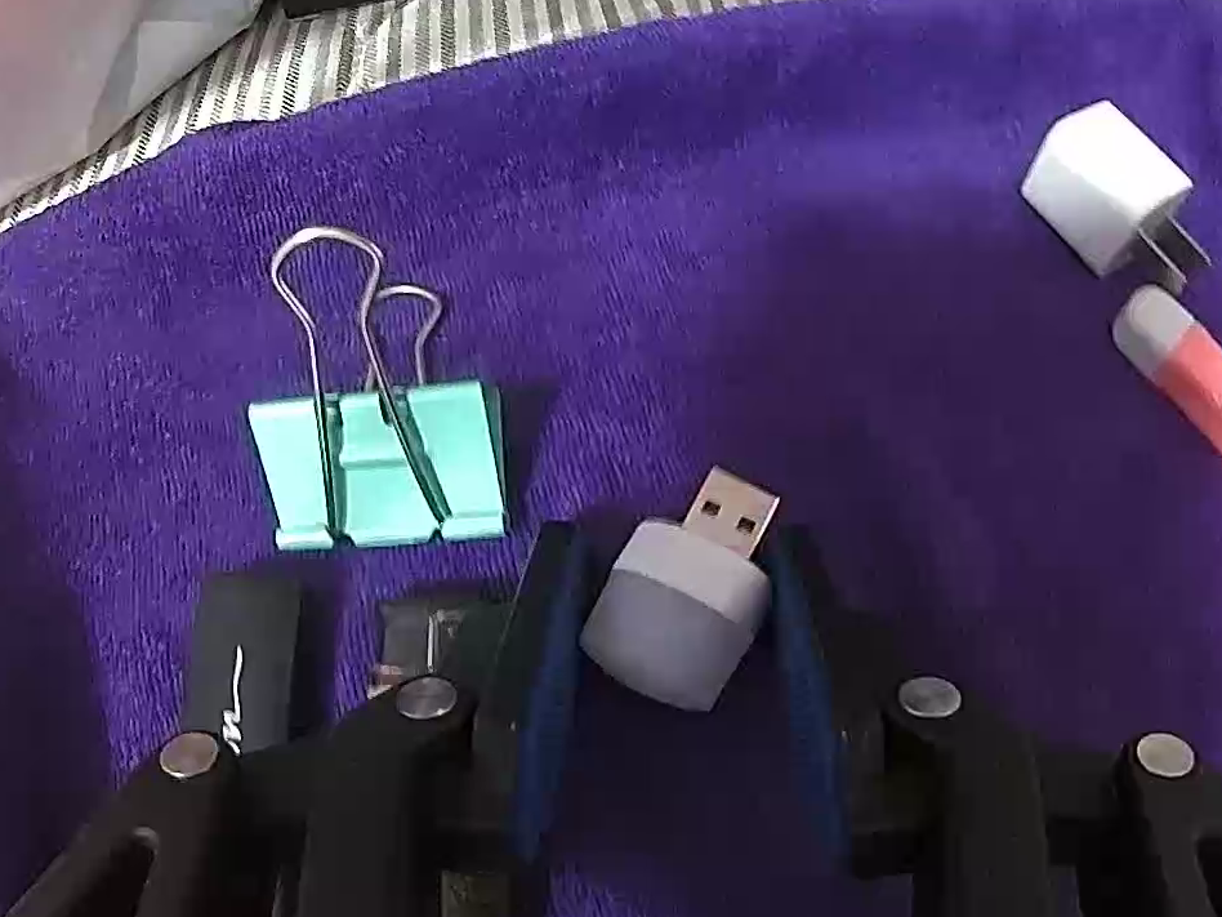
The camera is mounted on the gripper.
In this shot, the vertical image direction of the black stick at pixel 244,659 with respect to the teal binder clip at pixel 379,453 is down.
Centring the black stick at pixel 244,659 horizontally in the photo means moving it to the right.
Since the purple towel at pixel 753,227 won't move, the black stick at pixel 244,659 must go to the right in the image to meet it.
Horizontal move in the image needed to bring the small white USB light at pixel 682,601 to the black stick at pixel 244,659: left.
toward the purple towel at pixel 753,227, the camera-relative depth direction for the black stick at pixel 244,659: farther
Taking the teal binder clip at pixel 379,453 as reference, the white charger at pixel 1107,188 appears on the right side in the photo.
